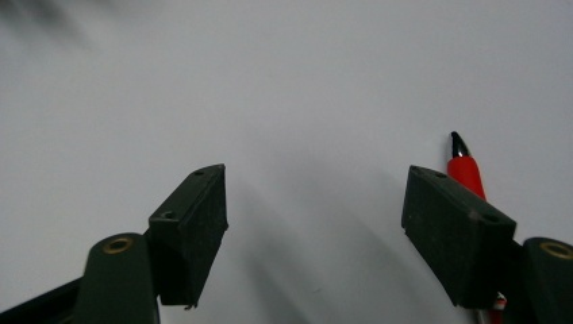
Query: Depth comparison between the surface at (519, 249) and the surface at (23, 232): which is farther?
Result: surface at (23, 232)
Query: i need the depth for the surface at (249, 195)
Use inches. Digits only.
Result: 5
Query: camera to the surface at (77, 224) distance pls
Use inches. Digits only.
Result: 5
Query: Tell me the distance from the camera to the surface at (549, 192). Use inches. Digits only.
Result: 5
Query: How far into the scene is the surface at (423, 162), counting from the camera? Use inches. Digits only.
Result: 5
